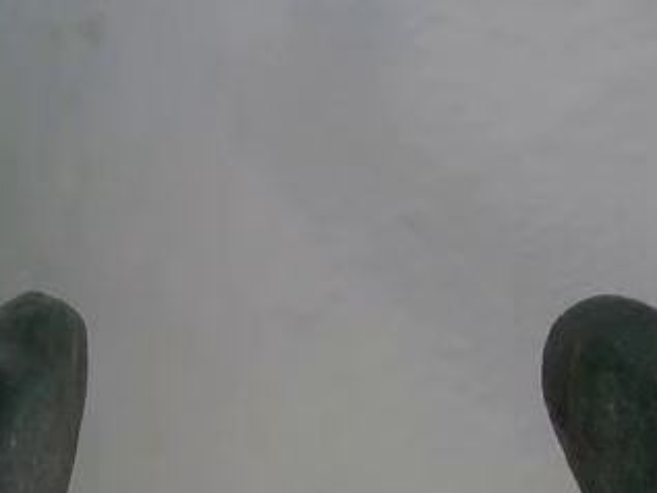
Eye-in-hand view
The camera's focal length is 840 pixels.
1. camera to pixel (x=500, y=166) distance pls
23.4 centimeters.
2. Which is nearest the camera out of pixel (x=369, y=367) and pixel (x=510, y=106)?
Pixel (x=510, y=106).
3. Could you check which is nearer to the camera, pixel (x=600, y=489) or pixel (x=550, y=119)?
Pixel (x=600, y=489).
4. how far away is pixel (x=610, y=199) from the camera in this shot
20.6 centimeters.
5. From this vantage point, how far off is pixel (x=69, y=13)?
51.2 centimeters.
